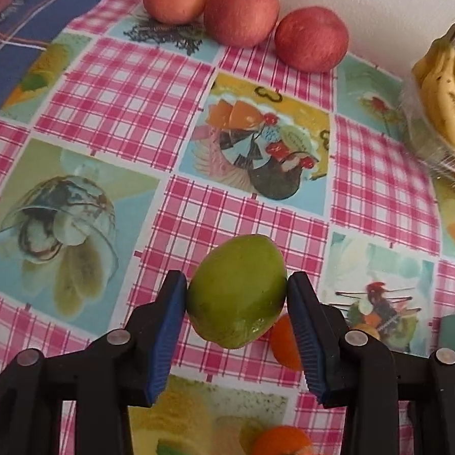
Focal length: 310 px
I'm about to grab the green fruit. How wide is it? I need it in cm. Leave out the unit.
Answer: 4.2
